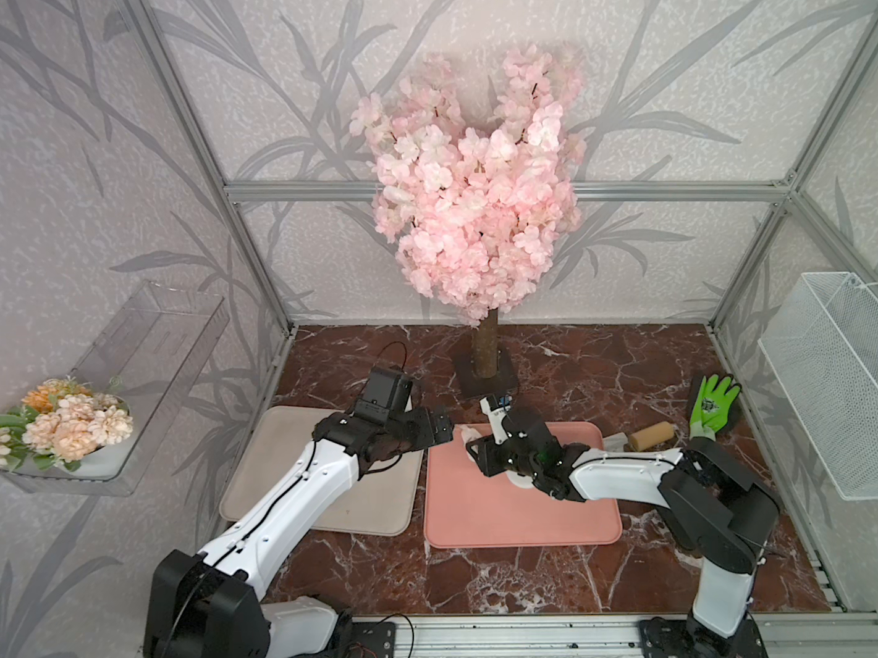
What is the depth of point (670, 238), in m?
1.075
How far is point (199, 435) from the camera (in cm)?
91.5
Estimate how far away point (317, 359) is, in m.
1.163
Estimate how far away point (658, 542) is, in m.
0.865
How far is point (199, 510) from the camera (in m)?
0.911
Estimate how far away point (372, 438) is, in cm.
58.1
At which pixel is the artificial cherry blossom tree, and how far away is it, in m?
(478, 244), 0.679 m
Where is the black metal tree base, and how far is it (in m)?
(503, 380), 1.110 m
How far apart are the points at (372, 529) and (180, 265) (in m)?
0.619
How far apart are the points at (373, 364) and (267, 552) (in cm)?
73.2
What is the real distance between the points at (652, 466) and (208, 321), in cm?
70.3
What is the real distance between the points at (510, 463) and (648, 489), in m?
0.286
